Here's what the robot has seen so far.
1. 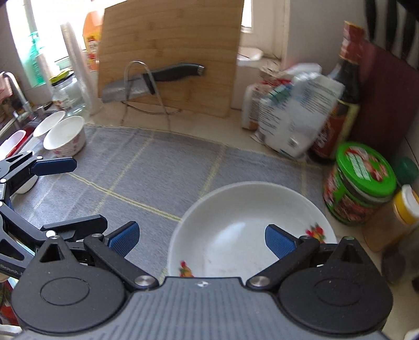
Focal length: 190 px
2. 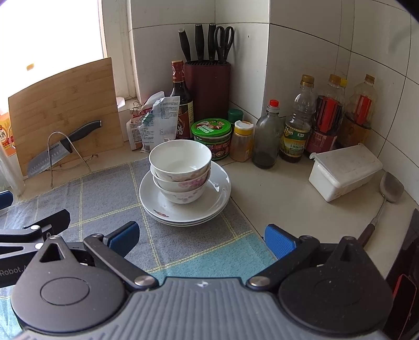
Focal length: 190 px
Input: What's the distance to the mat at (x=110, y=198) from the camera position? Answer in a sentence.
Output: I'd say 0.403 m.
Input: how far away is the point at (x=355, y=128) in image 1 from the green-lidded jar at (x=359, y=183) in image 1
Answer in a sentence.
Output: That's roughly 0.112 m.
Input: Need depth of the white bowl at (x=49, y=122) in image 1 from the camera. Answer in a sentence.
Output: The white bowl at (x=49, y=122) in image 1 sits about 0.423 m away.
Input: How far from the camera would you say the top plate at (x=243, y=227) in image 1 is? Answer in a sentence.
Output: It's 0.224 m away.
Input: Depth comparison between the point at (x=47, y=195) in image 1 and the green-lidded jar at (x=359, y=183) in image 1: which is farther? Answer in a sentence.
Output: The point at (x=47, y=195) in image 1 is the more distant one.
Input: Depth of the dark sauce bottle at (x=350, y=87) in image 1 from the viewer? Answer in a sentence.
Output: Its depth is about 0.188 m.
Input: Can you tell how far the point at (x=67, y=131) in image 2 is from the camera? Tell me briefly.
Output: About 0.417 m.
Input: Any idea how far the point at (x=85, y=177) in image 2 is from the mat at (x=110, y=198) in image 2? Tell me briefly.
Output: About 0.137 m apart.
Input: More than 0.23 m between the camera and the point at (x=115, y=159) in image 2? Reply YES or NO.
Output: YES
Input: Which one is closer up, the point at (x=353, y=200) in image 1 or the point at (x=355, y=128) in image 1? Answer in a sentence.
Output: The closer one is the point at (x=353, y=200) in image 1.
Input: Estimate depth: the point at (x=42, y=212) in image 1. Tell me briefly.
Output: Estimated at 0.274 m.
